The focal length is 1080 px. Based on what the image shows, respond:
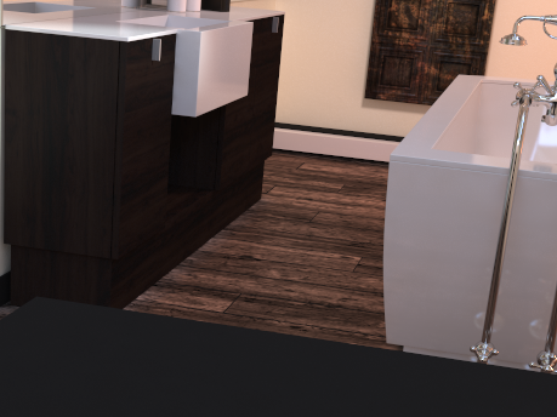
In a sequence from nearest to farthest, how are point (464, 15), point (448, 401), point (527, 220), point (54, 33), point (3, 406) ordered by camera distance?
point (3, 406) < point (448, 401) < point (527, 220) < point (54, 33) < point (464, 15)

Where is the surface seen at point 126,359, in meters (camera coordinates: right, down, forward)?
(-0.13, 0.13, 0.94)

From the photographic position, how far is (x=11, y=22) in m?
3.10

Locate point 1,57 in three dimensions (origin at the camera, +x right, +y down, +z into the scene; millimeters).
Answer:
(-785, -428, 3097)

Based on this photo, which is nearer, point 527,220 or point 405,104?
point 527,220

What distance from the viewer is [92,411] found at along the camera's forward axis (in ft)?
2.73

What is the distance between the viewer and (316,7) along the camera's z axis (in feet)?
19.9

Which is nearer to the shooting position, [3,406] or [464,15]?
[3,406]

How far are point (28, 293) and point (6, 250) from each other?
15 centimetres

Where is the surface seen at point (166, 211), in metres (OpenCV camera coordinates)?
(-0.39, 0.01, 3.76)

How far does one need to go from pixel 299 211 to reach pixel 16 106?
1.87 metres

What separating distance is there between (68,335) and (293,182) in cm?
437

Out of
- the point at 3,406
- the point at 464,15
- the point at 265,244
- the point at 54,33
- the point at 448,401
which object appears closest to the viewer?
the point at 3,406

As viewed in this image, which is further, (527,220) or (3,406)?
(527,220)

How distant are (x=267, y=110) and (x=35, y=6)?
5.33ft

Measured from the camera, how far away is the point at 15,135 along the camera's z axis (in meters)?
3.14

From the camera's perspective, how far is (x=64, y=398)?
0.85m

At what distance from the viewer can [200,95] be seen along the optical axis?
136 inches

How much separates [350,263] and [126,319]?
3.01 m

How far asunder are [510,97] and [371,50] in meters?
1.58

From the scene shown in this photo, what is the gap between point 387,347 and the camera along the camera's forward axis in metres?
3.19

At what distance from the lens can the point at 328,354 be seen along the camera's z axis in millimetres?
984

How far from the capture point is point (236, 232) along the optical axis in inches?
171
